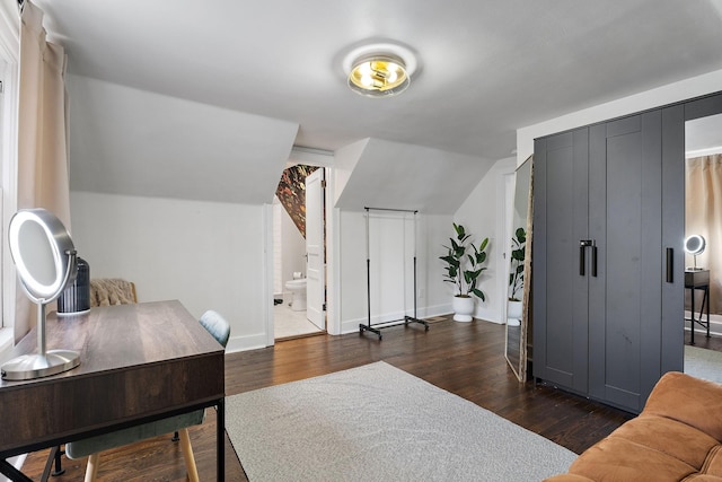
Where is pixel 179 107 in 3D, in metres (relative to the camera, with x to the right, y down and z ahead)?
(-1.43, -1.05, 2.81)

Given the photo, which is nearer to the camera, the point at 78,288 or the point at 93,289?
the point at 78,288

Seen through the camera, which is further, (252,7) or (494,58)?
(494,58)

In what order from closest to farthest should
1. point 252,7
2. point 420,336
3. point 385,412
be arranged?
point 252,7 < point 385,412 < point 420,336

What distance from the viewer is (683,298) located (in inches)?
84.4

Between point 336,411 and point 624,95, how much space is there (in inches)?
122

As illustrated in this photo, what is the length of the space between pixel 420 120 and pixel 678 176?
191 cm

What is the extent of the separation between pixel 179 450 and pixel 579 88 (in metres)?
3.48

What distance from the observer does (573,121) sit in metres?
3.05

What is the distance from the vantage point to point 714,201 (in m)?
2.03

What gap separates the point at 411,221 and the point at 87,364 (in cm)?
447

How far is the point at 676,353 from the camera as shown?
2.15 metres

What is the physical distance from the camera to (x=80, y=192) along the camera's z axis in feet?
10.0

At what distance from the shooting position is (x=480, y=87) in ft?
8.33

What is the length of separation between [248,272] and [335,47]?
2.61m

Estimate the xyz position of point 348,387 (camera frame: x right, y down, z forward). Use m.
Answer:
(-0.10, 1.16, 2.82)

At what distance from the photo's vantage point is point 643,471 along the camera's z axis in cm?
103

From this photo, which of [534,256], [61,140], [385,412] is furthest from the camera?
[534,256]

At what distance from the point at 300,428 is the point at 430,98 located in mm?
2498

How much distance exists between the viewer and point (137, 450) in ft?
6.64

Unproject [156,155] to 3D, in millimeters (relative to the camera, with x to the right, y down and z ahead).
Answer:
(-1766, -740, 3064)

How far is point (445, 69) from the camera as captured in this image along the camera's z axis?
2.26 m

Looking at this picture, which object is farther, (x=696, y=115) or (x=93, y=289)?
(x=93, y=289)
